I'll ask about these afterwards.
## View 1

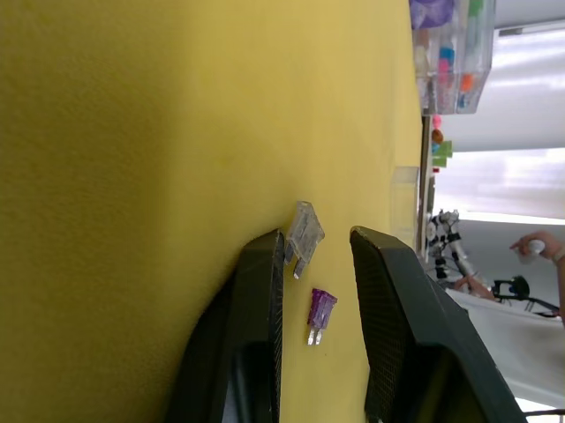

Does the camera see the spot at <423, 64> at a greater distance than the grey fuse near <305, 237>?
Yes.

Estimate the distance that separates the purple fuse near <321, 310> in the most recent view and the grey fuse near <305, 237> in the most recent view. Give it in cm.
3.6

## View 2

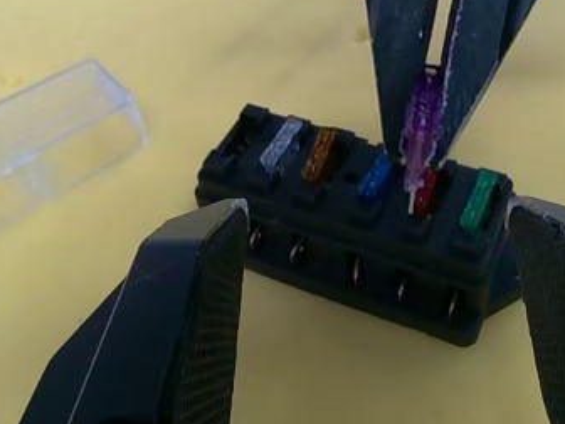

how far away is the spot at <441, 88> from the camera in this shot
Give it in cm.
9.5

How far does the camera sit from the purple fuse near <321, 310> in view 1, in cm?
12.4

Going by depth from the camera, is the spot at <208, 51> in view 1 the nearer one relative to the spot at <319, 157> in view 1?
Yes.

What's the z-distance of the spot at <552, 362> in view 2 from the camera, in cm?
8.5

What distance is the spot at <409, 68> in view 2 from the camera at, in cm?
9.7

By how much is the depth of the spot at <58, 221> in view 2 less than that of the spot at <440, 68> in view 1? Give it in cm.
31.7

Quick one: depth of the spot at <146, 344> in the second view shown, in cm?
6.5

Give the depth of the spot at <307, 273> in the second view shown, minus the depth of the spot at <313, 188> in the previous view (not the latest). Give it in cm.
7.2

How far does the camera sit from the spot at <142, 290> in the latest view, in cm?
7.1

